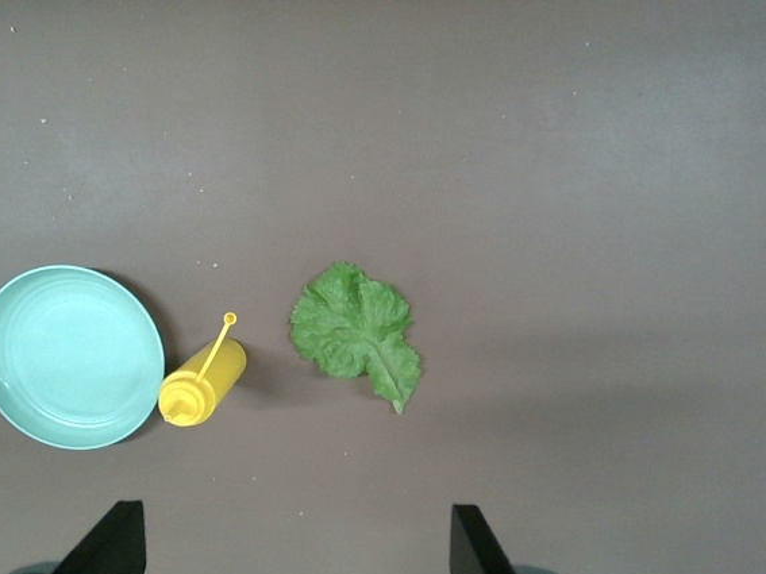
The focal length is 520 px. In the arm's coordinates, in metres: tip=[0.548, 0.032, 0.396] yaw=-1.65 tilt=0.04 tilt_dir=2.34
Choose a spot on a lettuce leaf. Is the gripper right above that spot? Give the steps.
Lettuce leaf: pixel (350, 318)
Where the gripper would land: (333, 329)
Gap right in the picture ≈ 0.018 m
Gap up in the picture ≈ 0.011 m
Picture right, in the arm's axes = (cos(yaw), sin(yaw)) = (cos(-1.65), sin(-1.65)) = (-0.079, -0.997)
Picture up, in the arm's axes = (-sin(yaw), cos(yaw)) = (0.997, -0.079)
Move = gap right × picture right + gap up × picture up = 0.018 × (-0.079, -0.997) + 0.011 × (0.997, -0.079) = (0.010, -0.019) m
Goal = tip + move = (0.548, 0.032) + (0.010, -0.019) = (0.558, 0.013) m
Distance to move = √(0.010² + (-0.019)²) = 0.021 m
Lined up (within 0.02 m)? 0.021 ≥ 0.02, so no
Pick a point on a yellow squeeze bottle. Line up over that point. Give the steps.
Yellow squeeze bottle: pixel (193, 390)
Where the gripper would land: (333, 329)
Gap right in the picture ≈ -0.107 m
Gap up in the picture ≈ -0.027 m
Picture right, in the arm's axes = (cos(yaw), sin(yaw)) = (cos(-1.65), sin(-1.65)) = (-0.079, -0.997)
Picture up, in the arm's axes = (-sin(yaw), cos(yaw)) = (0.997, -0.079)
Move = gap right × picture right + gap up × picture up = -0.107 × (-0.079, -0.997) + (-0.027) × (0.997, -0.079) = (-0.018, 0.109) m
Goal = tip + move = (0.548, 0.032) + (-0.018, 0.109) = (0.530, 0.141) m
Distance to move = √((-0.018)² + 0.109²) = 0.110 m
Lined up before the move (within 0.02 m)? 0.110 ≥ 0.02, so no
